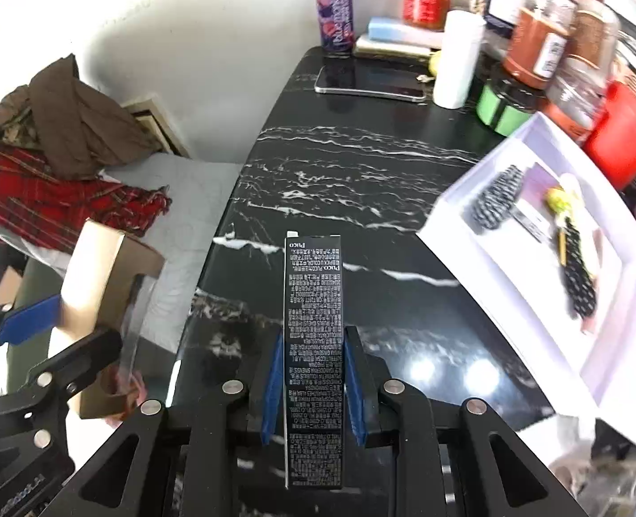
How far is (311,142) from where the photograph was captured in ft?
0.906

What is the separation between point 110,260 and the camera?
3.74 inches

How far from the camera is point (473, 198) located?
0.227 metres

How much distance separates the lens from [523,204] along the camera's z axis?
20.4 cm

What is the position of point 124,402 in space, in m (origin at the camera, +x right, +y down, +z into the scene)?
(-0.106, 0.079, 0.108)

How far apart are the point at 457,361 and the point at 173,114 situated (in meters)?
0.809

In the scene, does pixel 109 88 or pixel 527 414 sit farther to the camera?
pixel 109 88

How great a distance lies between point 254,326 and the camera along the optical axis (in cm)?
21.0

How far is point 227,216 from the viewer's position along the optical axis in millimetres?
252

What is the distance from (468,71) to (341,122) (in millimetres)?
171

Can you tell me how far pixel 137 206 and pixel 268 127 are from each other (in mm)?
506

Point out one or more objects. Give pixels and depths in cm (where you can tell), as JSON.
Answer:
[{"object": "white bottle", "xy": [455, 60], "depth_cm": 21.8}, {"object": "phone", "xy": [370, 82], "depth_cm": 30.5}, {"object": "long black carton", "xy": [313, 350], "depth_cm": 10.5}, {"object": "purple can", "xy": [334, 13]}, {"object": "table", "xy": [355, 171], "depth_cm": 25.6}, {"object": "white open box", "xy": [542, 243], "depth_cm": 20.2}]

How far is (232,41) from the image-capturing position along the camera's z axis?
392 millimetres

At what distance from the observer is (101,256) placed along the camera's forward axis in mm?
96

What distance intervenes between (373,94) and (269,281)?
0.259 m

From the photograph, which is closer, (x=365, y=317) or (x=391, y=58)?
(x=365, y=317)

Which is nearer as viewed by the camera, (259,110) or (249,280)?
(249,280)

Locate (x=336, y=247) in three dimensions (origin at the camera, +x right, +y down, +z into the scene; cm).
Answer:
(0.8, -0.5, 11.7)
